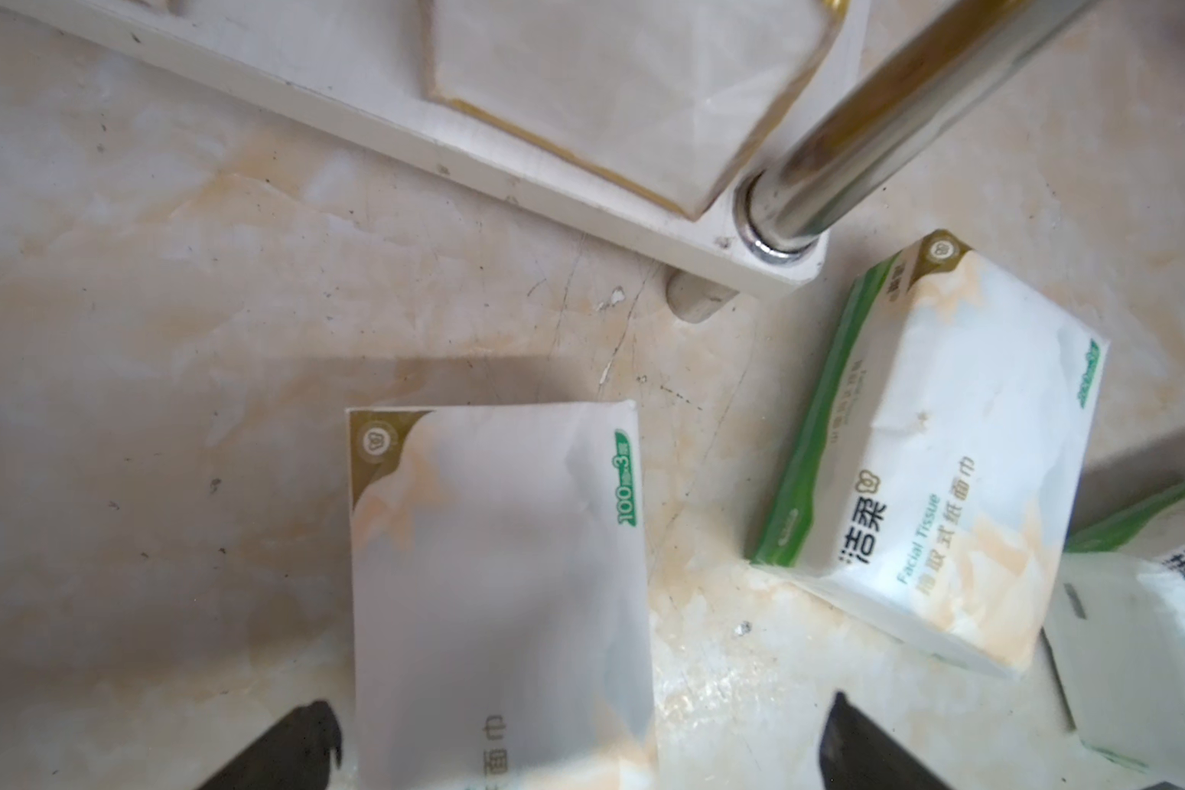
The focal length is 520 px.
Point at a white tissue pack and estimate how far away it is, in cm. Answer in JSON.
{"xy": [509, 774], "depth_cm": 13.7}
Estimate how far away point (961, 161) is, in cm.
26.8
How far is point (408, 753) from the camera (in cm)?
13.4
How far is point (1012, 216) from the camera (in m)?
0.27
